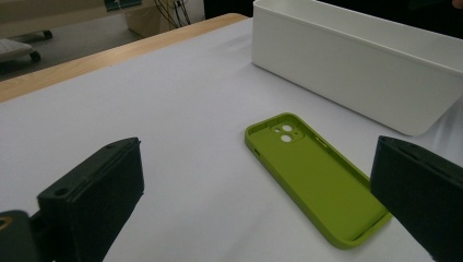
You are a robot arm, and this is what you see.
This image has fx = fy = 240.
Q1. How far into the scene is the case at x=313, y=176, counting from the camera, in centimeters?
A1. 23.9cm

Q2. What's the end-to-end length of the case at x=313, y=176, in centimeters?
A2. 15.3cm

